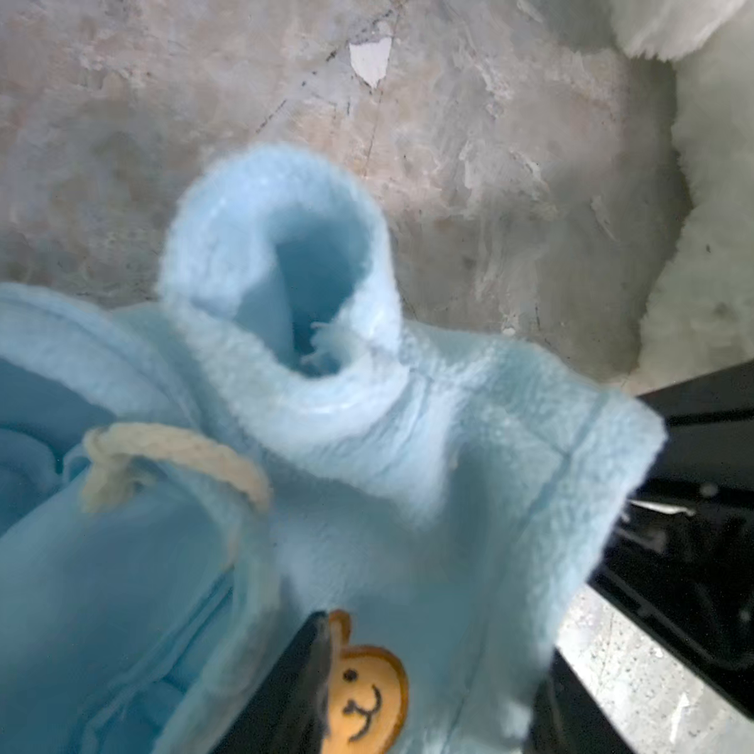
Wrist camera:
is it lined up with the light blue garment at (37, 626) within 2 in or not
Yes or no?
no
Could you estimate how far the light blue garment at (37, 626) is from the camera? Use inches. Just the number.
3.9
